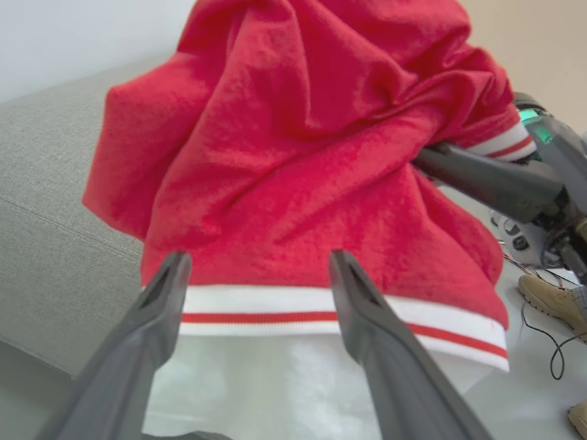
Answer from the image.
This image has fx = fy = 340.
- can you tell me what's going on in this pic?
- a robot arm is holding up a piece of red fabric with a white striped band, with a grey padded surface off to the left and part of someone's shoe at the right.
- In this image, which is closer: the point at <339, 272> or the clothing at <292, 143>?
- The point at <339, 272>, it seems.
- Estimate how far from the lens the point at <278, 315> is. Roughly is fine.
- Looks like 13 centimeters.
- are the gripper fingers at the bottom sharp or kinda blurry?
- kinda blurry
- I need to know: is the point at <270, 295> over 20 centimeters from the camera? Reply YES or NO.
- NO
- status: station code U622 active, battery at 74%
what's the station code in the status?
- U622
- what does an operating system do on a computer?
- it manages the hardware and lets other programs run.
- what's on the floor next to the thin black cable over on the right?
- a tan shoe
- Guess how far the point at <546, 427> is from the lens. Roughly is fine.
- Approximately 73 centimeters.
